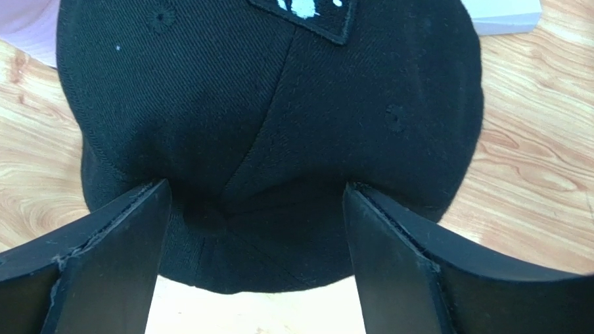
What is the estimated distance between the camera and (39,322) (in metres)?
0.066

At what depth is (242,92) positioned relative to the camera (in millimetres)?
114

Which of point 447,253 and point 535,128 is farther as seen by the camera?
point 535,128

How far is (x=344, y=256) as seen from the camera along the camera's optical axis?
0.164 m

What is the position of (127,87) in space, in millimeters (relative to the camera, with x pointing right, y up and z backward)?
(-48, 22, -114)

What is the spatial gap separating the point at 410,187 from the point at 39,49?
0.299 m

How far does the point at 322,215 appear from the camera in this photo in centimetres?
14.8

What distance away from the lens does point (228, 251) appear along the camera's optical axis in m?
0.154

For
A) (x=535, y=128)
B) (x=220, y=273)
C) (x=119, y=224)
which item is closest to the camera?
(x=119, y=224)

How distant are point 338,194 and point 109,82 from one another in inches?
3.13

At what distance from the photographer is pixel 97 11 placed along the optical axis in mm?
114

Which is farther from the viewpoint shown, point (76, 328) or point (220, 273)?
point (220, 273)

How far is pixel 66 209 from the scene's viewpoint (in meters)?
0.366

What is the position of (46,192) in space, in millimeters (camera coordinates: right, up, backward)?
(-229, -24, -368)

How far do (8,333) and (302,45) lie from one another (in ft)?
0.303

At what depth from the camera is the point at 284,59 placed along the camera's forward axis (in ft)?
0.377

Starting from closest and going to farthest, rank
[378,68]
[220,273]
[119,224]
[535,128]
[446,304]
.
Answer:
1. [446,304]
2. [119,224]
3. [378,68]
4. [220,273]
5. [535,128]

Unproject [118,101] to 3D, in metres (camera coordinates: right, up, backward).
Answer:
(-0.051, 0.019, -0.116)

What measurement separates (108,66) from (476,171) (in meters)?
0.309

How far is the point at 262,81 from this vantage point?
0.374 ft

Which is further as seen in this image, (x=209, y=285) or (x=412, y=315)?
(x=209, y=285)

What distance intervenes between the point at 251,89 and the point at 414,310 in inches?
2.59

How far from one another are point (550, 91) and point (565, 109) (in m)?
0.018
